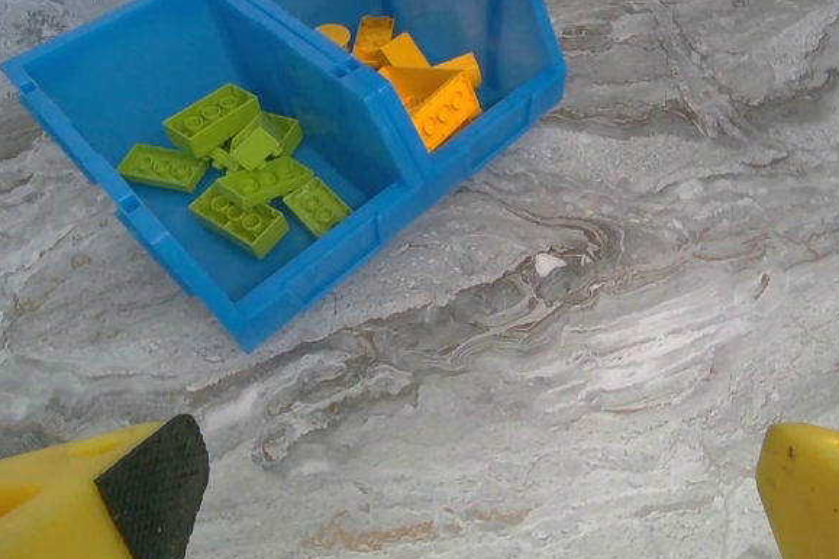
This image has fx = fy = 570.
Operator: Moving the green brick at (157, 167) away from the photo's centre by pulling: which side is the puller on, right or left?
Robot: left
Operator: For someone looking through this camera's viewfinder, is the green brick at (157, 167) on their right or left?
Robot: left
